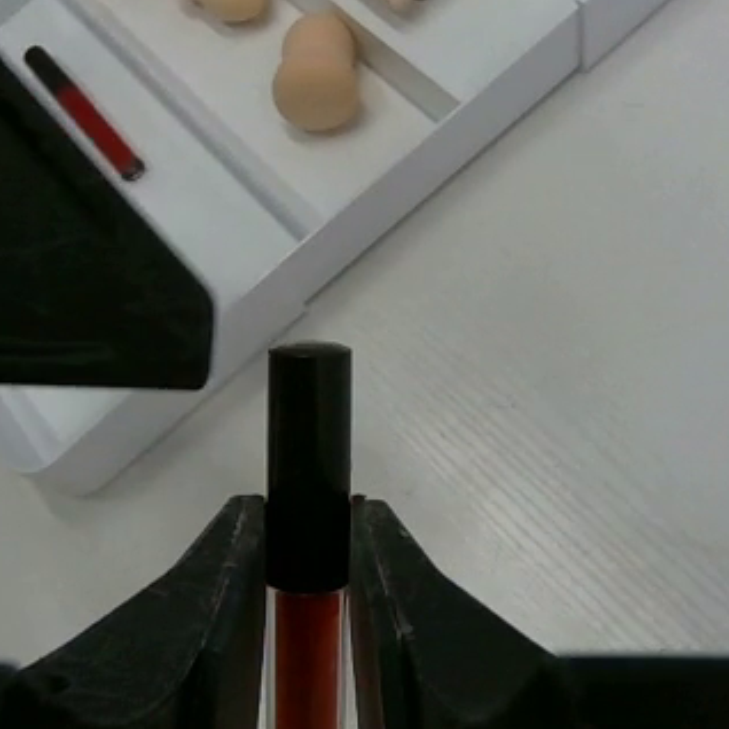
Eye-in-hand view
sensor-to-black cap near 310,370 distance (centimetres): 14
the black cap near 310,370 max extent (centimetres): 4
